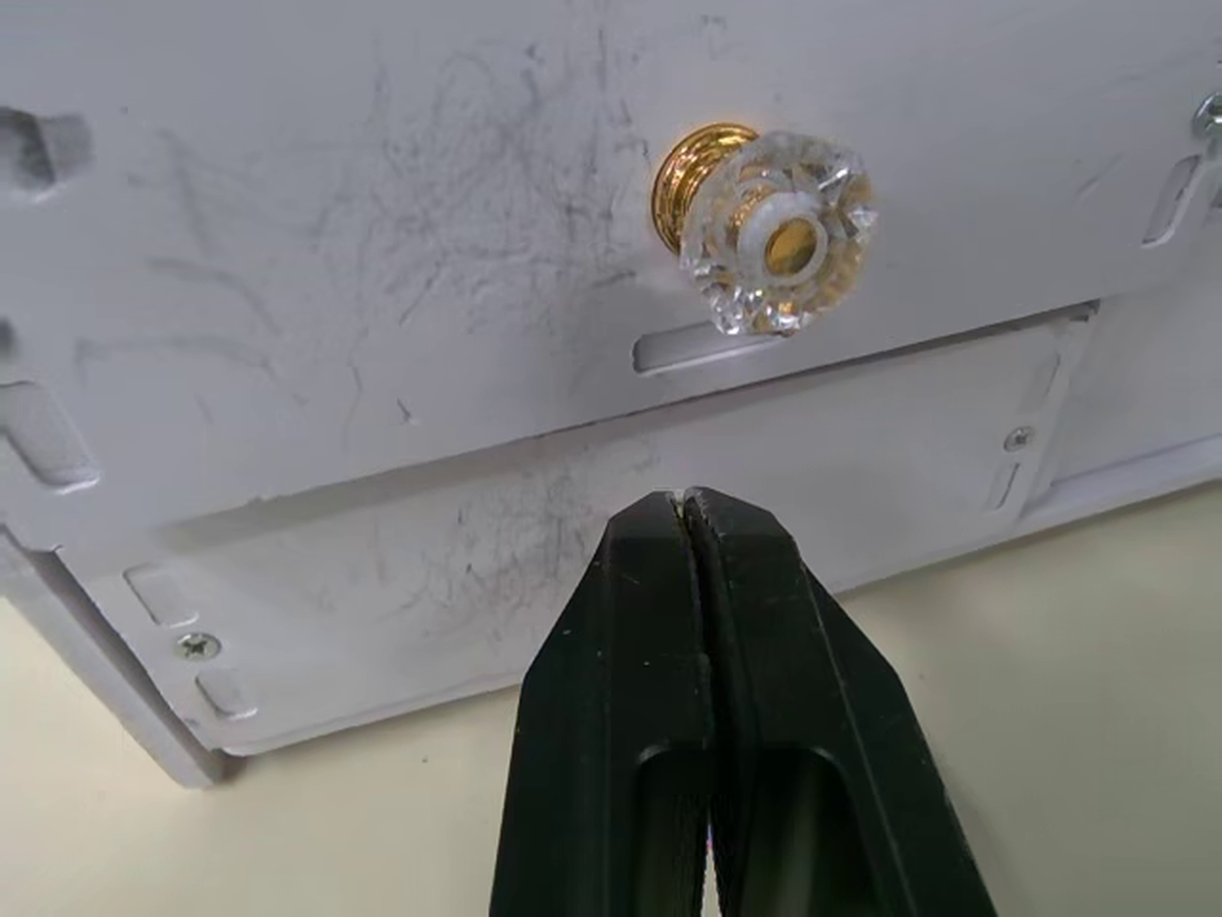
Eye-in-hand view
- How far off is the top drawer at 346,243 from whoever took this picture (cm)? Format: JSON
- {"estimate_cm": 7.0}
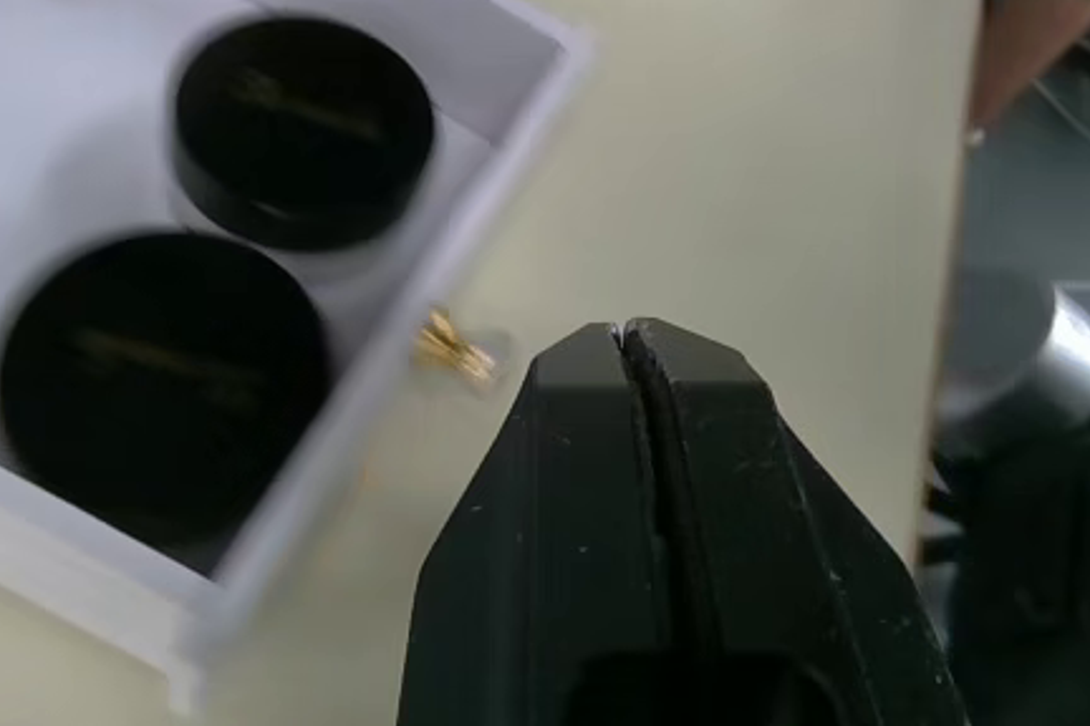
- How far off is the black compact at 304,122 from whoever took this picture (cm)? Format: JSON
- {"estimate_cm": 19.5}
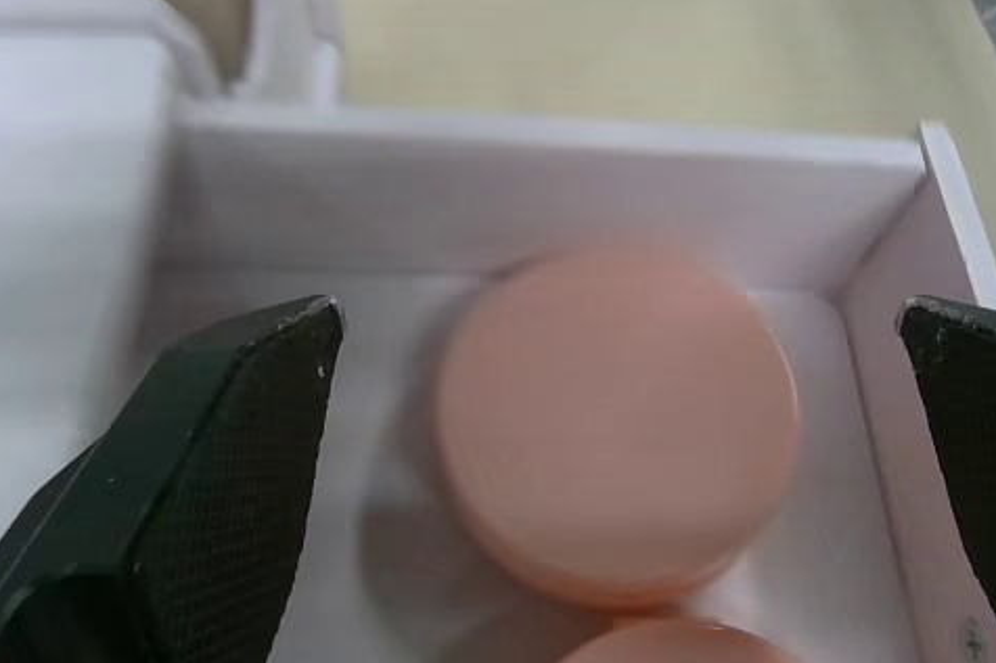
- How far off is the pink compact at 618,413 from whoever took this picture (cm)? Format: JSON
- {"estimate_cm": 11.2}
